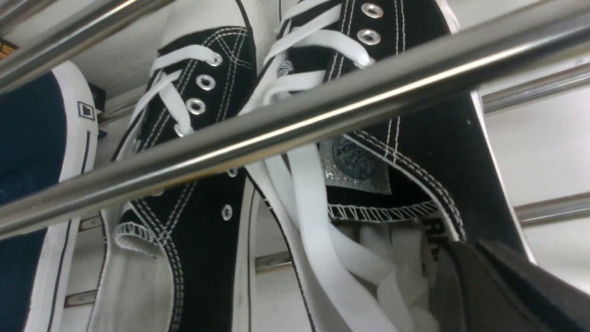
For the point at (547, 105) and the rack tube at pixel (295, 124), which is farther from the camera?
the point at (547, 105)
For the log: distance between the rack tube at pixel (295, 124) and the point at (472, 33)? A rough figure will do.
4 centimeters
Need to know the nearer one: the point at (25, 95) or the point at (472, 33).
the point at (472, 33)
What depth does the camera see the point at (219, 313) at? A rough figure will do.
20 centimeters
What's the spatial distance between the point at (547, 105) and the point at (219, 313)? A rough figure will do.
24 centimeters
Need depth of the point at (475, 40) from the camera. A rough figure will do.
8 centimeters
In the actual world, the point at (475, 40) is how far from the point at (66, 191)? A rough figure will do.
11 centimeters
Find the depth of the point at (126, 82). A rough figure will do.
48 centimeters
